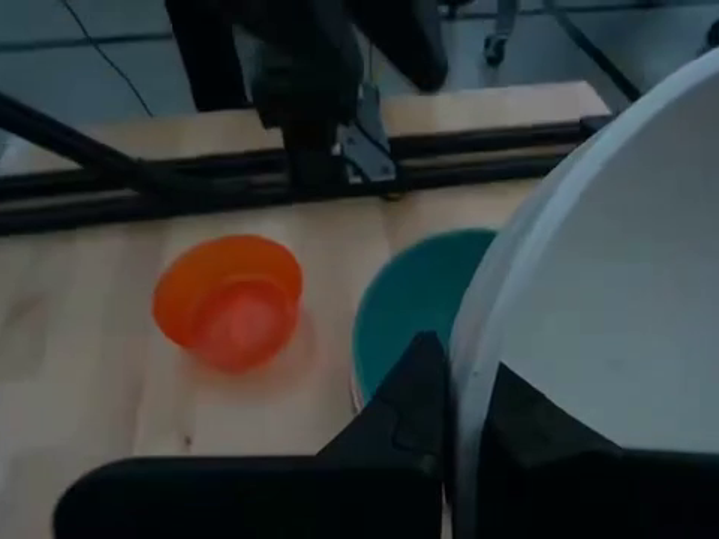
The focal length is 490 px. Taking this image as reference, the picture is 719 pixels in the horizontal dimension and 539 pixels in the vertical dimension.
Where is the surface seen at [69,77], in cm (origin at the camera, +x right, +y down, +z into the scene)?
(-123.3, -82.1, 214.7)

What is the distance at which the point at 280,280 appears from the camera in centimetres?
44.7

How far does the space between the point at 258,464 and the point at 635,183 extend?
10.5 cm

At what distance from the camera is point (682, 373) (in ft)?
0.426

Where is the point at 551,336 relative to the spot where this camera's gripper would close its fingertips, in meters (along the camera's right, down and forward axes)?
(0.027, -0.003, 0.003)

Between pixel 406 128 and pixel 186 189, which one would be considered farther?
pixel 406 128

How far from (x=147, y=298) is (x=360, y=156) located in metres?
0.253

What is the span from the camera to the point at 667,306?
0.412 feet

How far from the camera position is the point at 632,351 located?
12.4cm

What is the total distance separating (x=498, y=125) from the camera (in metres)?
0.611

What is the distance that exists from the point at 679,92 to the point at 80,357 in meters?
0.468

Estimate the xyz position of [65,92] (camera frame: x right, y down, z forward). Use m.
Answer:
(-1.208, -0.730, 2.072)

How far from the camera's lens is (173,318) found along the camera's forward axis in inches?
16.36

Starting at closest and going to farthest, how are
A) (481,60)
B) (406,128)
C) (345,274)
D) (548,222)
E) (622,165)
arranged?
(548,222) < (622,165) < (345,274) < (406,128) < (481,60)

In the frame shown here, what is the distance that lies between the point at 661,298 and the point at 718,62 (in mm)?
62

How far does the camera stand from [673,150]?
0.104m

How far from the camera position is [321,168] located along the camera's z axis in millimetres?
502

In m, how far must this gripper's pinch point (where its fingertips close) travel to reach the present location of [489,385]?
0.032

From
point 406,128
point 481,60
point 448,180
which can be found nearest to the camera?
point 448,180

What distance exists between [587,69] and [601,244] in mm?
2479

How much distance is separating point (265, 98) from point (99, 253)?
237 mm

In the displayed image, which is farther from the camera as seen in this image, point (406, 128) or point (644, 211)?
point (406, 128)

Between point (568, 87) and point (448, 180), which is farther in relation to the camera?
point (568, 87)

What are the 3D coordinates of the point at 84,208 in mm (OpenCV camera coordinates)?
(-288, -64, 528)

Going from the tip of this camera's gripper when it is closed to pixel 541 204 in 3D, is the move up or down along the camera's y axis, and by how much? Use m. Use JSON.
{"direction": "up", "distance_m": 0.030}

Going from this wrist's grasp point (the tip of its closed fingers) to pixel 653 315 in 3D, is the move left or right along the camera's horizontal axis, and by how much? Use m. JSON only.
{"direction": "right", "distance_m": 0.061}

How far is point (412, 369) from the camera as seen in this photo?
0.084m
